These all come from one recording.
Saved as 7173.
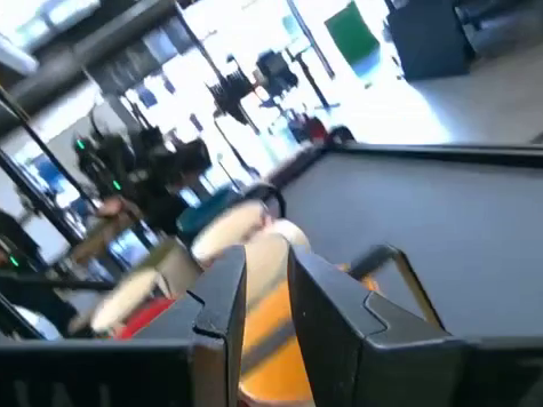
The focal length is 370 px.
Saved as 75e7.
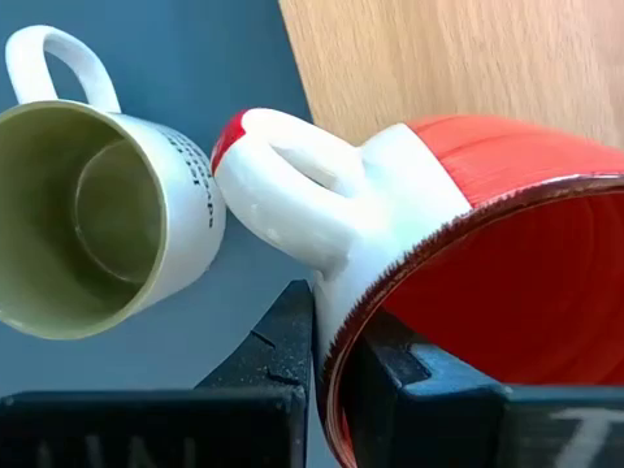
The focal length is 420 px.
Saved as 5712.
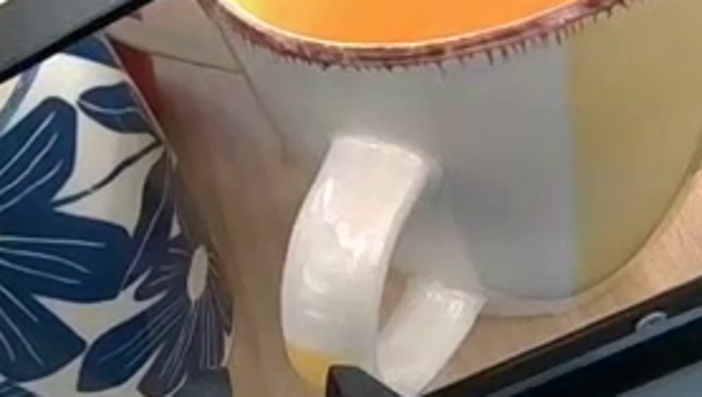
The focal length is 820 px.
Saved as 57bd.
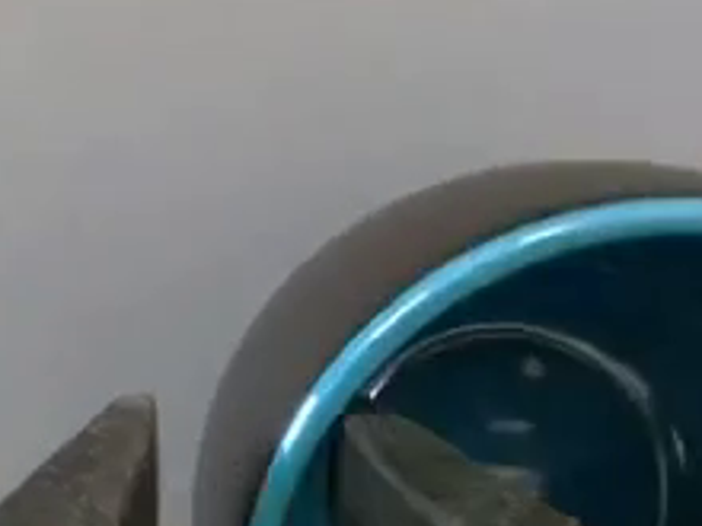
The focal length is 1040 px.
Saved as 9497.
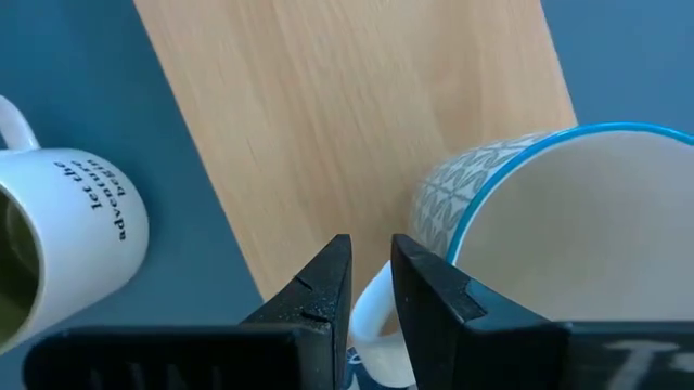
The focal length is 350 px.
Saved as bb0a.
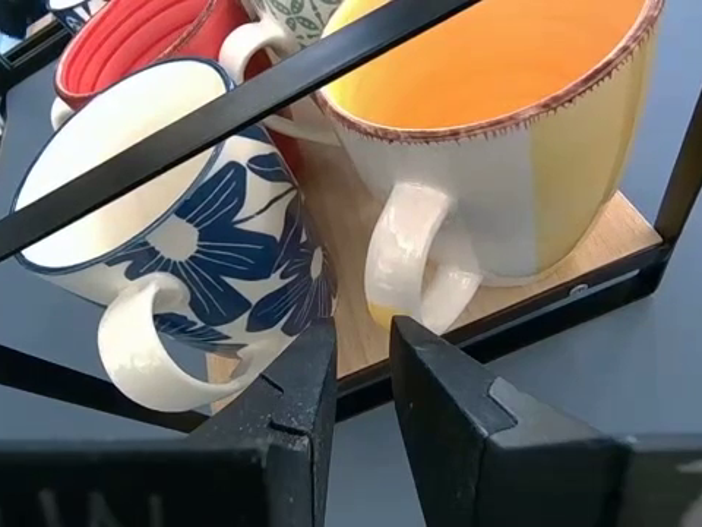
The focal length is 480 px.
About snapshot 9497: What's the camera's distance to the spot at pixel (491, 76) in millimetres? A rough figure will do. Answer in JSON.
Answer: {"answer_mm": 189}
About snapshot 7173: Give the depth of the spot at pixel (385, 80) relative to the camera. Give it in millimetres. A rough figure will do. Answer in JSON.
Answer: {"answer_mm": 3655}
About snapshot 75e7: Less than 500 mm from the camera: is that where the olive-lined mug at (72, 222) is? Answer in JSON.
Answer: {"answer": true}
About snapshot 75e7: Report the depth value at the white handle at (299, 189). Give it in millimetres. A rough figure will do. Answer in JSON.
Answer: {"answer_mm": 86}
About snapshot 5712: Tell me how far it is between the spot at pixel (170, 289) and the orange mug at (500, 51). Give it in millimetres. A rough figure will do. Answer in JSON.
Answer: {"answer_mm": 86}
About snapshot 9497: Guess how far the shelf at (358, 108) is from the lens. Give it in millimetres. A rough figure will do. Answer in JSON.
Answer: {"answer_mm": 189}
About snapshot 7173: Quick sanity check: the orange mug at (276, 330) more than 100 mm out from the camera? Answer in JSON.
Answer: {"answer": true}
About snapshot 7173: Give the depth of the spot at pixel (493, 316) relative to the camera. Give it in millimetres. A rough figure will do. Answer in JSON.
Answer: {"answer_mm": 315}
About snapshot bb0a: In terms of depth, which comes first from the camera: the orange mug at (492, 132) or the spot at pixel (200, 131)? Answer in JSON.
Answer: {"answer": "spot at pixel (200, 131)"}
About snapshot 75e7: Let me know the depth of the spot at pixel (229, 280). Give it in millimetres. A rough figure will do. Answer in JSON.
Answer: {"answer_mm": 255}
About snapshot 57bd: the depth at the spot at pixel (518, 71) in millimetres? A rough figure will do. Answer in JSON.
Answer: {"answer_mm": 216}
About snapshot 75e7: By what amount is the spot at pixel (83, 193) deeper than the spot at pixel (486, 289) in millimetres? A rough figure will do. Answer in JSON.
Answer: {"answer_mm": 118}
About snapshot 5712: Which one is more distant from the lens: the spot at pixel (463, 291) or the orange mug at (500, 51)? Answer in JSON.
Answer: {"answer": "spot at pixel (463, 291)"}
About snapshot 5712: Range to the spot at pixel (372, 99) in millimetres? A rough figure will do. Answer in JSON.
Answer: {"answer_mm": 145}
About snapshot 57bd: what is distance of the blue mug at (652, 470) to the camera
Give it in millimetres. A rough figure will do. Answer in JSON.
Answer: {"answer_mm": 182}
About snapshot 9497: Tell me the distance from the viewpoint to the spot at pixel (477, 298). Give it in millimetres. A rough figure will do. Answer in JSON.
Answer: {"answer_mm": 67}
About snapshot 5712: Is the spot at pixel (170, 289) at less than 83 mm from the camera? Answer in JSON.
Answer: {"answer": false}
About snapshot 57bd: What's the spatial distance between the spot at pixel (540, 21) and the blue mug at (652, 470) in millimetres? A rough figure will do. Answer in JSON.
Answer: {"answer_mm": 90}
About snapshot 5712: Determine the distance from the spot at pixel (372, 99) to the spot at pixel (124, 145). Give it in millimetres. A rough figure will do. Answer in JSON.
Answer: {"answer_mm": 48}
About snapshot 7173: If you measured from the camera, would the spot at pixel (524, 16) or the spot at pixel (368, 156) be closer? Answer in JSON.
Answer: {"answer": "spot at pixel (368, 156)"}
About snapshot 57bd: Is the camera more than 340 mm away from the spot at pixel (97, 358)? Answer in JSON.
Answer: {"answer": false}
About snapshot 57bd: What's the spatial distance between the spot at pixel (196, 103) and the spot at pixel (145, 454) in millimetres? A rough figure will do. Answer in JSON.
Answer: {"answer_mm": 135}
